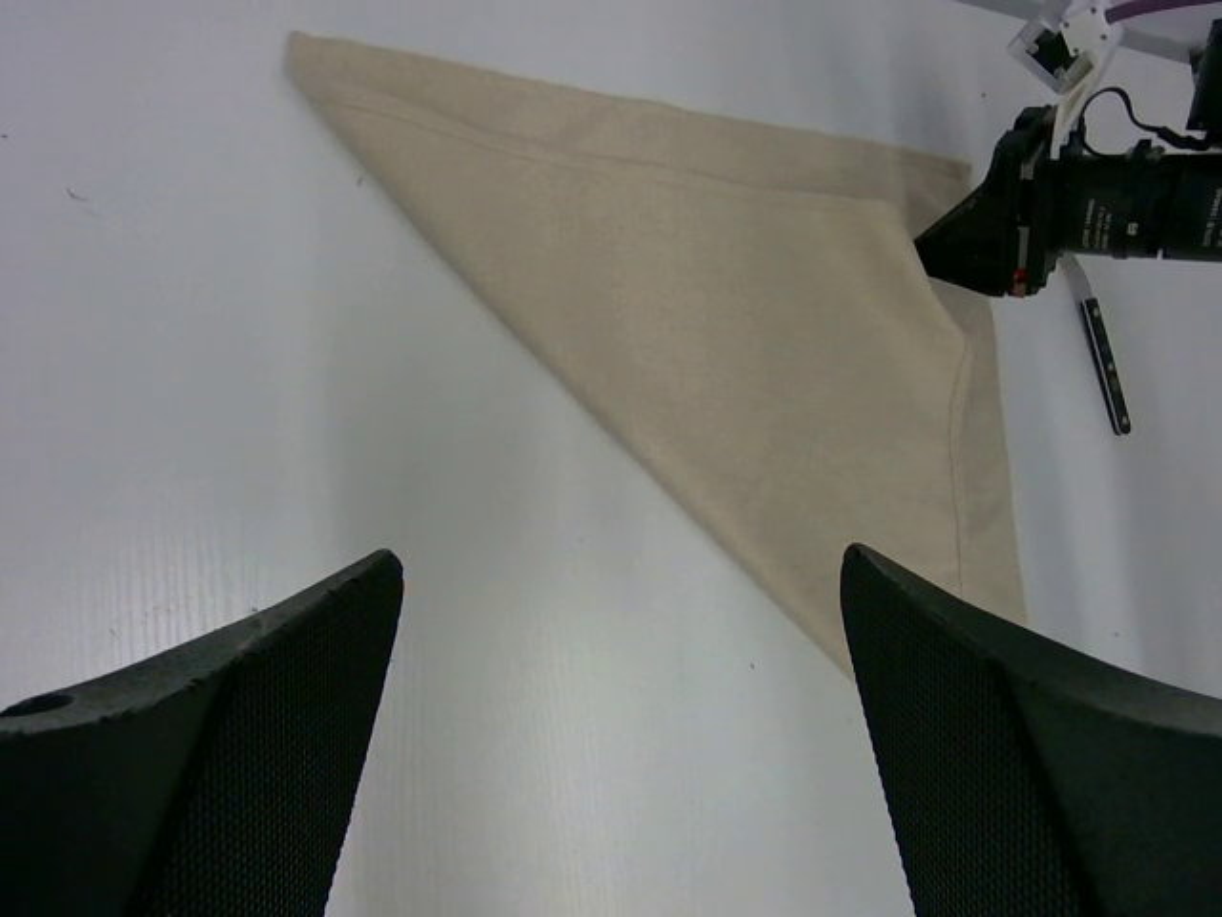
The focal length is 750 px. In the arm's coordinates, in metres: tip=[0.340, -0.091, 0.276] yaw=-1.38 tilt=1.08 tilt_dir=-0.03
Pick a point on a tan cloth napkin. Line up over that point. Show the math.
Tan cloth napkin: pixel (715, 276)
Where the gripper would land: (428, 573)
Error right in the picture ≈ 0.171 m
Error up in the picture ≈ 0.188 m
Picture right, in the arm's axes = (cos(yaw), sin(yaw)) = (cos(-1.38), sin(-1.38)) = (0.190, -0.982)
Picture up, in the arm's axes = (-sin(yaw), cos(yaw)) = (0.982, 0.190)
Move = error right × picture right + error up × picture up = 0.171 × (0.190, -0.982) + 0.188 × (0.982, 0.190) = (0.217, -0.132) m
Goal = tip + move = (0.340, -0.091) + (0.217, -0.132) = (0.557, -0.223) m
Length of the move = √(0.217² + (-0.132)²) = 0.254 m
Lined up already (within 0.02 m)? 0.254 ≥ 0.02, so no
